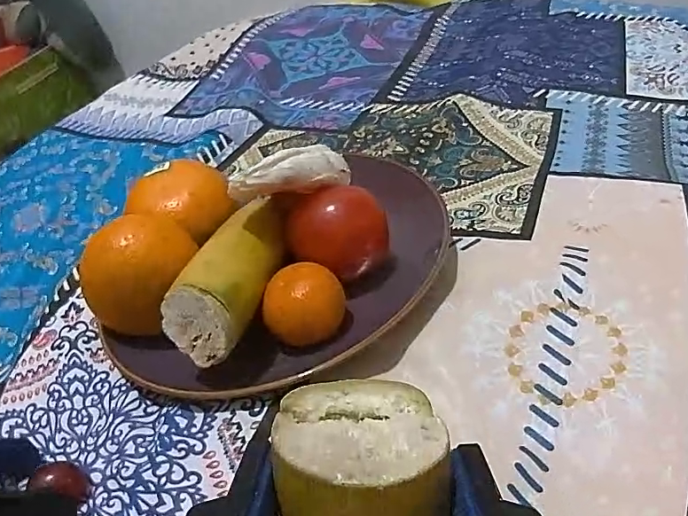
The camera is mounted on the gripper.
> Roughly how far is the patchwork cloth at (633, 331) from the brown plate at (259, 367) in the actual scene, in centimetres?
16.8 centimetres
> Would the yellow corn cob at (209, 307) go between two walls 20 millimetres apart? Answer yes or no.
No
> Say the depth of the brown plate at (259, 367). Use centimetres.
23.8 centimetres
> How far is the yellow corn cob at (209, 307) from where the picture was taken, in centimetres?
20.6 centimetres
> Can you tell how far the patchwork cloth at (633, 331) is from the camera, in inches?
8.9 inches
